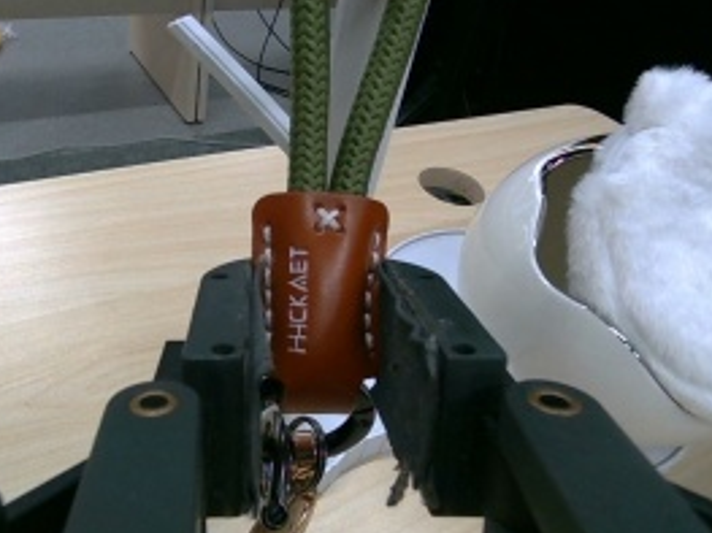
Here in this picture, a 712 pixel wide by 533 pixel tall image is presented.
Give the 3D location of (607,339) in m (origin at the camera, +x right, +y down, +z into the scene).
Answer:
(0.085, 0.025, 0.216)

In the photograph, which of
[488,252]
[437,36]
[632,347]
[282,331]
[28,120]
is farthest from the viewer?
[28,120]

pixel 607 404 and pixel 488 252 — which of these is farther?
pixel 488 252

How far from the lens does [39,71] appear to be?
5.559 feet

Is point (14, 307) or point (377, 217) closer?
point (377, 217)

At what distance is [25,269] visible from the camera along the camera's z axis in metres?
0.286

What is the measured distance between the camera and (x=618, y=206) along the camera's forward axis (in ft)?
0.702

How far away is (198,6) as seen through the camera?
1438mm

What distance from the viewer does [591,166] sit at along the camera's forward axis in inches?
9.34

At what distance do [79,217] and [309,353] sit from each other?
277 mm

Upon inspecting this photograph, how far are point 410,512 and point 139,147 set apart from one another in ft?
4.843

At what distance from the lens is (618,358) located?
21.7 centimetres

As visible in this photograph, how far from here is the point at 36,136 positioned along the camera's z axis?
145.3 centimetres

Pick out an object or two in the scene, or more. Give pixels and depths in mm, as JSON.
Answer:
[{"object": "brown leather tag", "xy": [320, 296], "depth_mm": 103}]

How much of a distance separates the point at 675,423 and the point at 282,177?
0.271 m

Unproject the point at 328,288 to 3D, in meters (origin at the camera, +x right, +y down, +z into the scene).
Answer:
(-0.005, 0.004, 0.103)

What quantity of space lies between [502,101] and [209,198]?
1.159m

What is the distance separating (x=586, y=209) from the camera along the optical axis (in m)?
0.220
